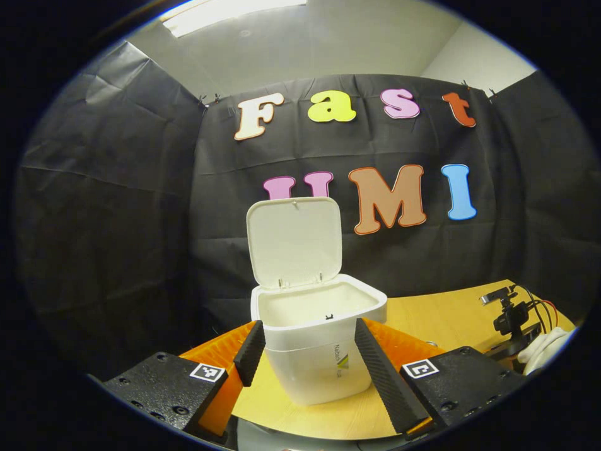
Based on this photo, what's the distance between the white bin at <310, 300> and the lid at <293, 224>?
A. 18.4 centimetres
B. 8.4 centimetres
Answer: A
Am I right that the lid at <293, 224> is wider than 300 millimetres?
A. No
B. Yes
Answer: A
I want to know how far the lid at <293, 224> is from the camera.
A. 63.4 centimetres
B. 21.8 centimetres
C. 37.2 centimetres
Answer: C
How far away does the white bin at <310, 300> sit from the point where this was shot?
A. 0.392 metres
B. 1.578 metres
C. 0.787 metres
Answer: A
